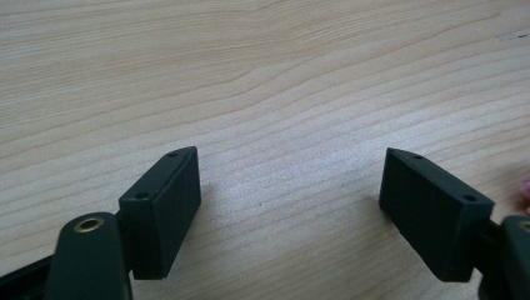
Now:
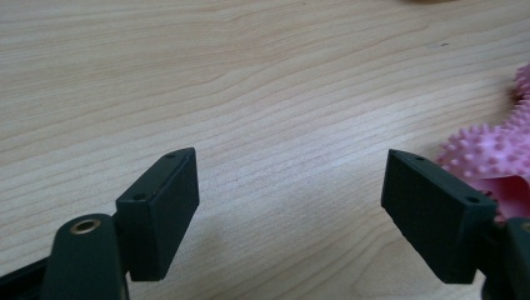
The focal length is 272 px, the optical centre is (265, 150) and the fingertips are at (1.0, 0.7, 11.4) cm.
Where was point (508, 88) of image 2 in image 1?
out of view
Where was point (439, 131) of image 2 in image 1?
[521, 149]
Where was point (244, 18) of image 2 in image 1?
[274, 6]
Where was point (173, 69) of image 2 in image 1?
[190, 65]
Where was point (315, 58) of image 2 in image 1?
[358, 53]
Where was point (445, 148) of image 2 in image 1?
out of view
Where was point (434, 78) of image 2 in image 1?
[510, 79]
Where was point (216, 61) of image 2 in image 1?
[240, 57]
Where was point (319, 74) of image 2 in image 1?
[363, 73]
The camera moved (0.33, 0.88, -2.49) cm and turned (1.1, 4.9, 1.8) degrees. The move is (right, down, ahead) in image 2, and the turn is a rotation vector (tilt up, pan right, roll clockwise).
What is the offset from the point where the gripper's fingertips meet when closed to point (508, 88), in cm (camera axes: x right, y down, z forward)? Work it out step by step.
In image 1: out of view, so can't triangulate
Estimated depth ≈ 17.2 cm
Right of the camera ≈ 15.5 cm
Down from the camera ≈ -4.0 cm
Offset = (right, down, depth) − fingertips = (15.5, -4.0, 17.2) − (1.0, 0.7, 11.4) = (14.5, -4.7, 5.8) cm
Between the fingers? no
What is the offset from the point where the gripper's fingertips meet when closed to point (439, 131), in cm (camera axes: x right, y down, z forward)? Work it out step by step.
In image 1: (521, 149)
Lens distortion: small
With the camera's turn undone = (521, 149) rotated by (-1.1, -4.9, -1.8) degrees = (480, 147)
Disparity in x = 480 − 439 = 41 px
Pixels from centre = 480 − 265 = 215 px
Depth = (focal length × move right − pixels from centre × move ahead) ÷ disparity = (272 × 0.33 − 215 × (-2.49)) ÷ 41 = (89.76 − (-535.35)) ÷ 41 = 625.11 ÷ 41 = 15.2 cm
Right of the camera = (x − centre x) × depth ÷ focal length = (439 − 265) × 15.2 ÷ 272 = 9.7 cm
Down from the camera = (y − centre y) × depth ÷ focal length = (131 − 150) × 15.2 ÷ 272 = -1.1 cm
Offset = (right, down, depth) − fingertips = (9.7, -1.1, 15.2) − (1.0, 0.7, 11.4) = (8.7, -1.8, 3.8) cm
Between the fingers? no
